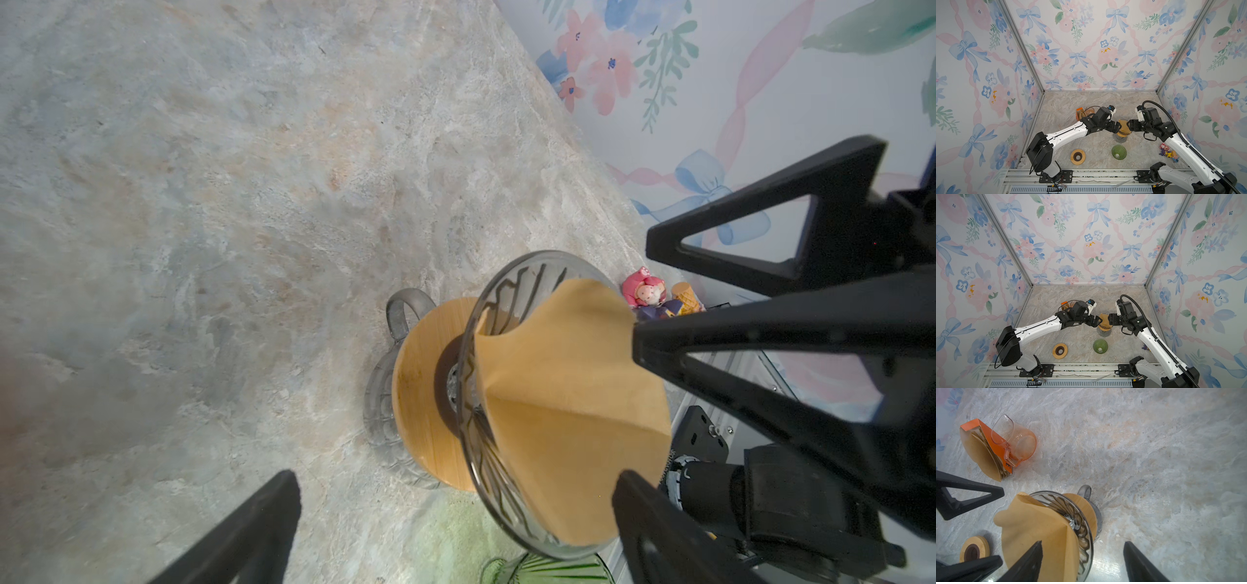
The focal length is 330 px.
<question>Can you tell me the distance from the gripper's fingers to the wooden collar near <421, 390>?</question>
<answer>about 8 cm</answer>
